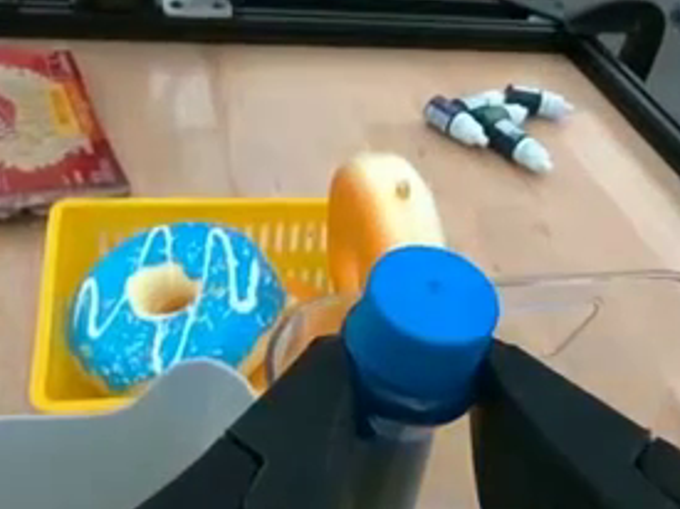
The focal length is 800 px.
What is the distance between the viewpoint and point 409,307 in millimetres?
91

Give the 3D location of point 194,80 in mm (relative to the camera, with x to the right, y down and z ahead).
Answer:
(-99, -119, 537)

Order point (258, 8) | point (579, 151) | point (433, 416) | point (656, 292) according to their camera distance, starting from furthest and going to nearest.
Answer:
1. point (258, 8)
2. point (579, 151)
3. point (656, 292)
4. point (433, 416)

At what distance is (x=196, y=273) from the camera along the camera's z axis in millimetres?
305

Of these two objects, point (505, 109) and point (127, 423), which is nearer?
point (127, 423)

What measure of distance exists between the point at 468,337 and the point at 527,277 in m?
0.348

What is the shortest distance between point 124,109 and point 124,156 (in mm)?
51

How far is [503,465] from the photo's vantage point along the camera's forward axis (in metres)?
0.088

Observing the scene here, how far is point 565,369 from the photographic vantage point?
38.0 cm

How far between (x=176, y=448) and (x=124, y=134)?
0.856 feet

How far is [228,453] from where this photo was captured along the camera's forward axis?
7.1 cm

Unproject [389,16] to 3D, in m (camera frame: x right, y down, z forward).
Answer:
(0.039, -0.187, 0.619)

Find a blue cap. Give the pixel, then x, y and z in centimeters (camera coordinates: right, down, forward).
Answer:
[419,332], at (0.9, 0.8, 8.8)

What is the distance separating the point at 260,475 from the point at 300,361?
2.9cm

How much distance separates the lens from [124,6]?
21.79 inches

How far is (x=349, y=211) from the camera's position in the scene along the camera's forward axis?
302mm

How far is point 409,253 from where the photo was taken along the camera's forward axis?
9.6 cm

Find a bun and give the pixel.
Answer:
(379, 208)

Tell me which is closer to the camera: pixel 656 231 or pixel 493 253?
pixel 493 253
